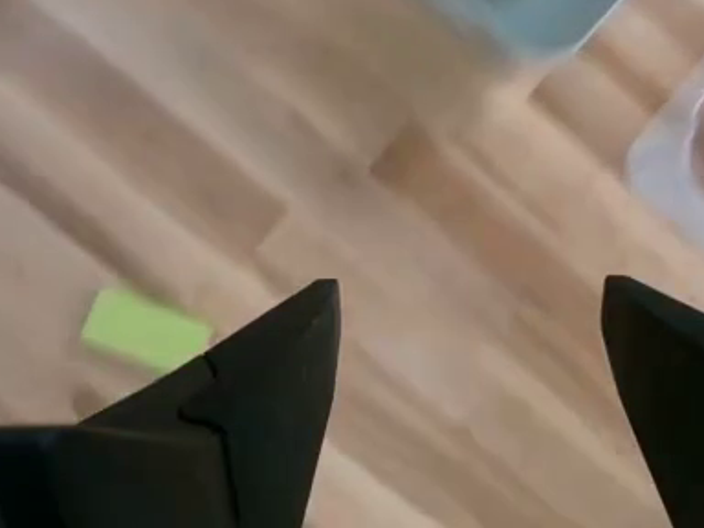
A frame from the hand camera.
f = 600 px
The lime green block at x=136, y=329 stays still: does the gripper need to go right to line up with it? Write 1 for yes and 0 for no.
0

Considering only down and up in the image, which one brings the gripper closer to the lime green block at x=136, y=329?
Down

